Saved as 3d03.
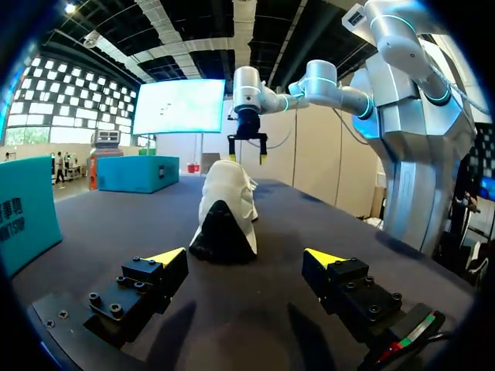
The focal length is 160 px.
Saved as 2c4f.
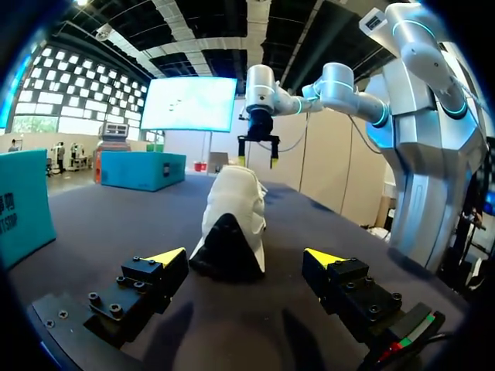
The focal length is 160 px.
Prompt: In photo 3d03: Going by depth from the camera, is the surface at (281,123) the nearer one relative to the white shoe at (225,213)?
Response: Nope.

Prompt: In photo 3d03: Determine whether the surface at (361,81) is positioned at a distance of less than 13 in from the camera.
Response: Nope.

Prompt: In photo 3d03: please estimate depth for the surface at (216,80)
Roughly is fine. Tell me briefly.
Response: About 60 in from the camera.

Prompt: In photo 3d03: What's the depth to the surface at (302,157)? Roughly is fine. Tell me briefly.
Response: 91 in.

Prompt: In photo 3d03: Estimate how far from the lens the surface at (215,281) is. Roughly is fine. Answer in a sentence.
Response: It's roughly 6 in from the lens.

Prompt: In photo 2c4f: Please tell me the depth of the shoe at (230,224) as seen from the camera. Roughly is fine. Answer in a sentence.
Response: Its depth is about 6 in.

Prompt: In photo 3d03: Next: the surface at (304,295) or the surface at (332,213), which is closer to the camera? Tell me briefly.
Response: Closer: the surface at (304,295)

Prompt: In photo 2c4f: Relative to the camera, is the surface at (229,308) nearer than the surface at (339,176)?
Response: Yep.

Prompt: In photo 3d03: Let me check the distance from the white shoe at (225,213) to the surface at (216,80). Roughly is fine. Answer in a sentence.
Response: It comes to 74 in.

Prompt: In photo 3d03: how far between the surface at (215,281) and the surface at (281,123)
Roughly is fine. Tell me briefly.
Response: About 95 in, straight-line.

